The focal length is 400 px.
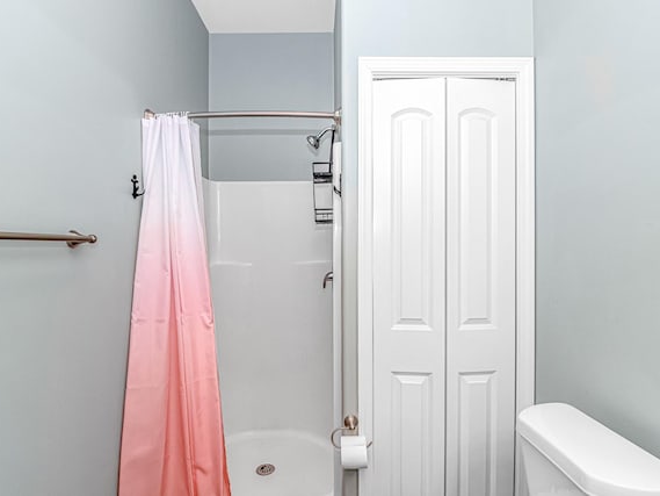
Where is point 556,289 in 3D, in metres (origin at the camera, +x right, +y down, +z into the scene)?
(0.76, 0.14, 1.35)

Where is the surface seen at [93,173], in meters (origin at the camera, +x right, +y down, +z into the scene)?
(-0.75, -0.23, 1.26)

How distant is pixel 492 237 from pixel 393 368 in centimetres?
60

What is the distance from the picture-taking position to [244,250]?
8.39 feet

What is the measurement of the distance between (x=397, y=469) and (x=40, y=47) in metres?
1.71

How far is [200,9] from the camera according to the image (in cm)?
239

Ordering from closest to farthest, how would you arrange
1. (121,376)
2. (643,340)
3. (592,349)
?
(643,340), (592,349), (121,376)

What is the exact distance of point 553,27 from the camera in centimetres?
136

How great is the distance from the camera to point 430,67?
4.80 ft

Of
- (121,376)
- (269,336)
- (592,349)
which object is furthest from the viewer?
(269,336)

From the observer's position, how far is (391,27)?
147 cm

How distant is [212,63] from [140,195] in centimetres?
153

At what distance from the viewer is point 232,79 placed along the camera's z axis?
2.70 m

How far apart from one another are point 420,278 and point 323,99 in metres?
1.71

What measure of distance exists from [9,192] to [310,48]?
7.41 ft

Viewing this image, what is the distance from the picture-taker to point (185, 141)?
5.32 ft

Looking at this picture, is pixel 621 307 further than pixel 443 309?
No

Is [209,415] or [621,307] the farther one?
[209,415]

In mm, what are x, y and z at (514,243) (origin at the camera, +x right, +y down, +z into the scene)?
(676, -17, 1480)

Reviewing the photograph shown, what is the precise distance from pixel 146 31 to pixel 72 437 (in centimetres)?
152

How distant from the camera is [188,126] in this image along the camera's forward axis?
1630mm

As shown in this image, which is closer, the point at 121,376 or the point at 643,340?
the point at 643,340

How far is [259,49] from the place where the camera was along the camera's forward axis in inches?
107
